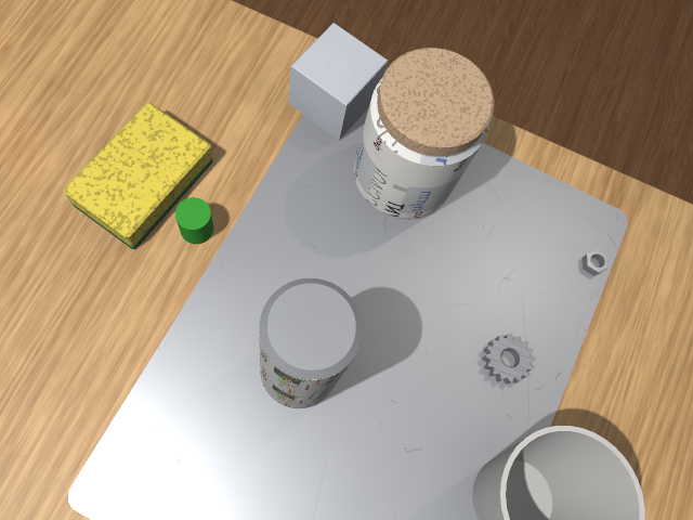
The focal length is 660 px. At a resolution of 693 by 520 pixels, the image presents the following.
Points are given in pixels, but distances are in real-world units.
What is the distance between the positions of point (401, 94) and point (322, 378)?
187 millimetres

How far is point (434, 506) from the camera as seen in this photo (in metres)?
0.438

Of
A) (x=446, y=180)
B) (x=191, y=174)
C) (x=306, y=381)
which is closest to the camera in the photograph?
(x=306, y=381)

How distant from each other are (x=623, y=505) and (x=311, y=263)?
9.82 inches

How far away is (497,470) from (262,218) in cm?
24.0

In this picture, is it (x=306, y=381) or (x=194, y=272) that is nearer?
(x=306, y=381)

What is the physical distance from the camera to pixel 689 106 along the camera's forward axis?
1435mm

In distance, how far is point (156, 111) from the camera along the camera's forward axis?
480 mm

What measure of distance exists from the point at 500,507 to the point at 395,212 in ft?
0.719

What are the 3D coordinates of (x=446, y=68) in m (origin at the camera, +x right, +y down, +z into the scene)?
(0.063, -0.121, 0.419)

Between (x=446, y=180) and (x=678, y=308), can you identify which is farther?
(x=678, y=308)

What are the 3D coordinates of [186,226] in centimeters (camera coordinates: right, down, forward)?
(-11.1, -2.3, 45.2)

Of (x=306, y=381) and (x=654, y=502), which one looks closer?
(x=306, y=381)

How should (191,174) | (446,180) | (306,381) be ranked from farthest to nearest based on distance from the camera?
1. (191,174)
2. (446,180)
3. (306,381)

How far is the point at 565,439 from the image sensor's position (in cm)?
39.0

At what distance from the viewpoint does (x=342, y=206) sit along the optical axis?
502mm

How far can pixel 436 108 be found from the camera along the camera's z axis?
40.9cm

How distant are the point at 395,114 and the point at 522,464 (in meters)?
0.248

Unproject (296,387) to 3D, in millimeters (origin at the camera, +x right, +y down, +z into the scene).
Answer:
(-27, 69, 354)

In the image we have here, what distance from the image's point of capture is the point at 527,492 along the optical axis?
444 millimetres

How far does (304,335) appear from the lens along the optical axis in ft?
1.079

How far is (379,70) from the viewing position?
1.599ft

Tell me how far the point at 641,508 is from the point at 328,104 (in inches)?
12.89
